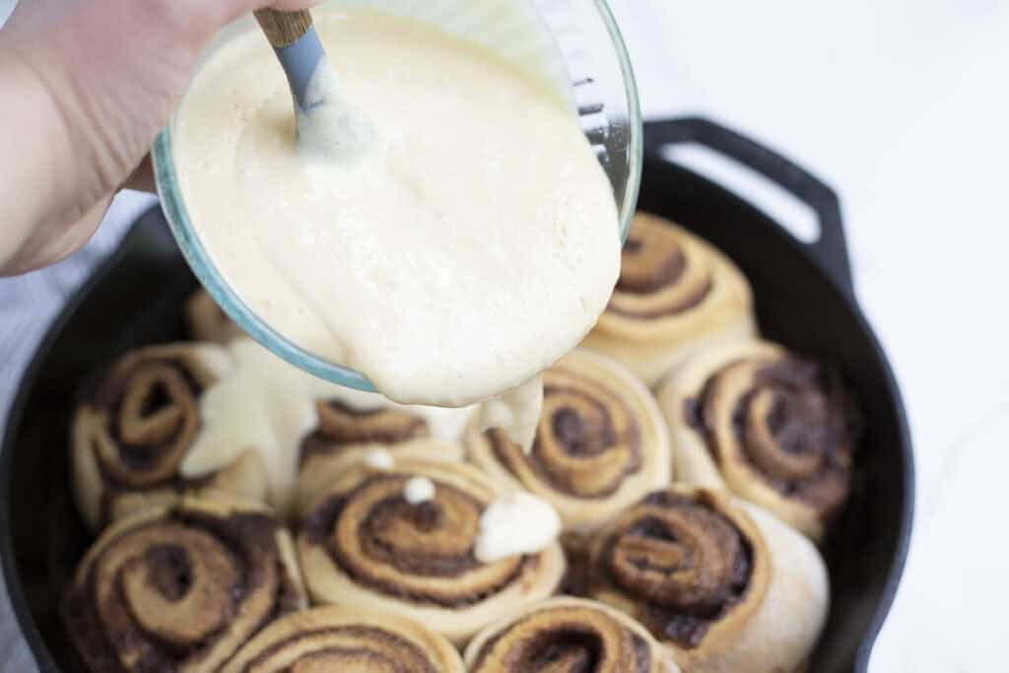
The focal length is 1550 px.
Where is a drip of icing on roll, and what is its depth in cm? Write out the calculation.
Pixel: (515, 527)
Endpoints: (474, 546), (556, 510)
Apparent size = √((556 − 474)² + (546 − 510)²) = 90 px
Real size ≈ 2.8 cm
Depth = focal length × real size ÷ apparent size = 1550 × 2.8 ÷ 90 = 48.2 cm
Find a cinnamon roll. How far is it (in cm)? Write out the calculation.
Pixel: (419, 548)
Endpoints: (303, 519), (558, 582)
Apparent size = √((558 − 303)² + (582 − 519)²) = 263 px
Real size ≈ 8.1 cm
Depth = focal length × real size ÷ apparent size = 1550 × 8.1 ÷ 263 = 47.7 cm
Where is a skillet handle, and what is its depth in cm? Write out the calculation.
Pixel: (772, 171)
Endpoints: (669, 119), (850, 268)
Apparent size = √((850 − 669)² + (268 − 119)²) = 234 px
Real size ≈ 8.3 cm
Depth = focal length × real size ÷ apparent size = 1550 × 8.3 ÷ 234 = 55.0 cm
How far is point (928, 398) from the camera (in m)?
0.584
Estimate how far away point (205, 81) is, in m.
0.394
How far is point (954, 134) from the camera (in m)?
0.673
